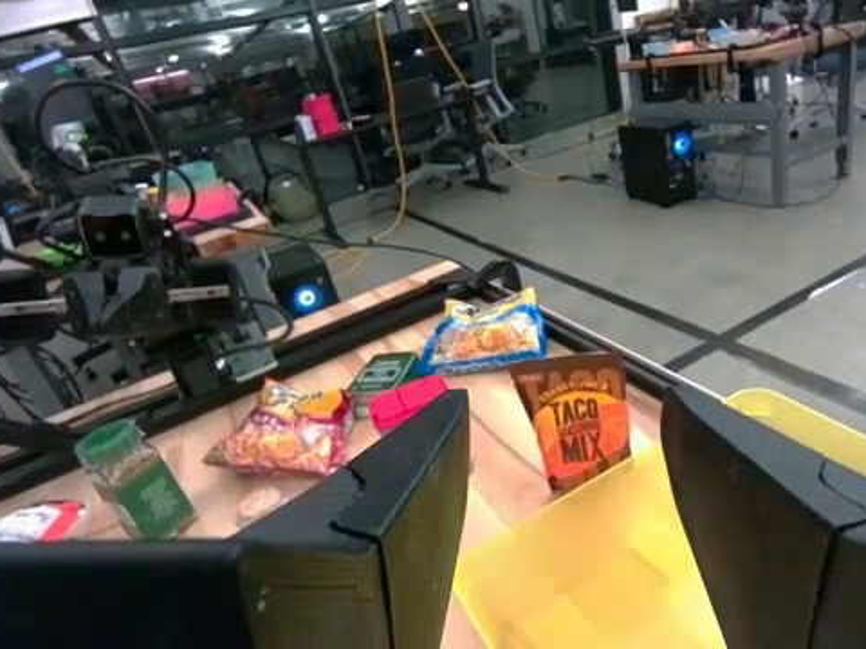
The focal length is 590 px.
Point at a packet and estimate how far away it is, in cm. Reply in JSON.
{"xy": [571, 386], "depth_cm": 41.2}
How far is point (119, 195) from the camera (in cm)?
53.5
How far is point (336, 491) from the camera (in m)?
0.068
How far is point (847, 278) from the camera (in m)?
2.403
